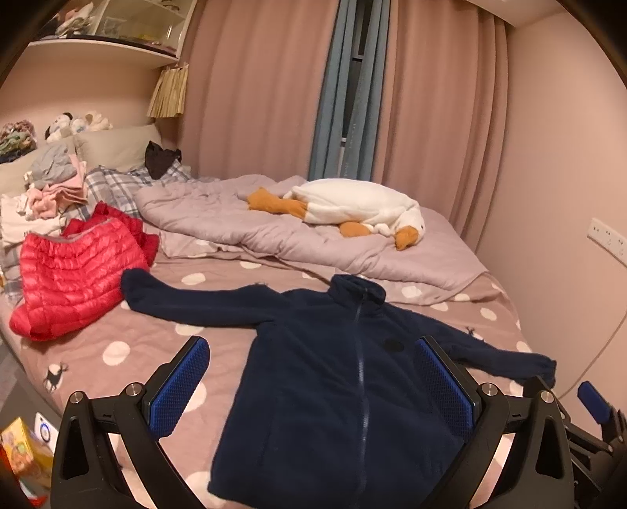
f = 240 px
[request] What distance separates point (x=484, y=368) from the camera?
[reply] 16.9 inches
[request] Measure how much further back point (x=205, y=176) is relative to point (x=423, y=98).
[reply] 17.1 inches
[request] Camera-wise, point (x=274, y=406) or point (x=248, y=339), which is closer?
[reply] point (x=274, y=406)
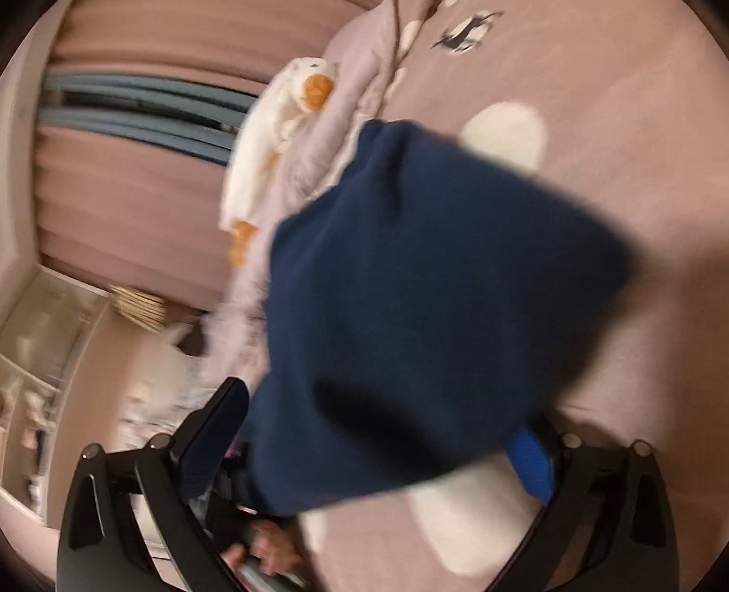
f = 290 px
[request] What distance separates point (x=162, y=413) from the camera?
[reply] 46.4 inches
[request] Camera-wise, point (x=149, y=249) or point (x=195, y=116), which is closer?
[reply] point (x=195, y=116)
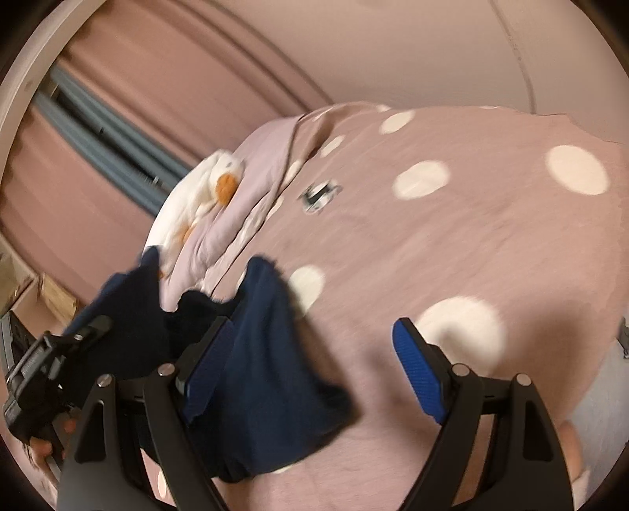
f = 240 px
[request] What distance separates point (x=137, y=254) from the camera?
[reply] 50.7 inches
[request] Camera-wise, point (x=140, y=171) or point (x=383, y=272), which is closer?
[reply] point (x=383, y=272)
